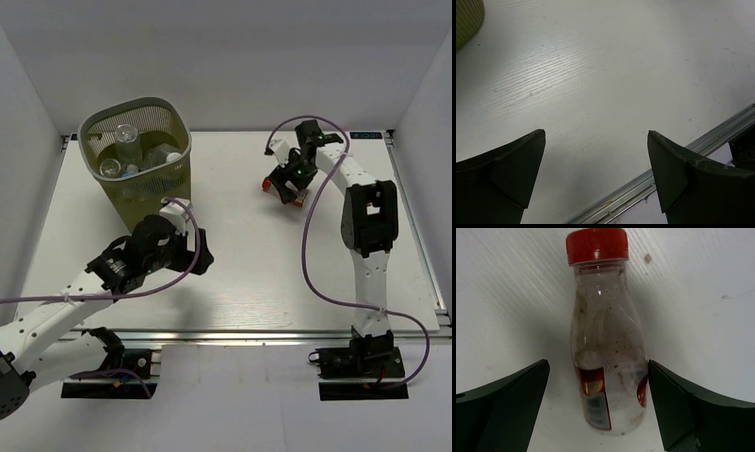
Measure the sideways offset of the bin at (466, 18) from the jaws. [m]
0.153 m left.
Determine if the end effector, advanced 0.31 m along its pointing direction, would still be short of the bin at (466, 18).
No.
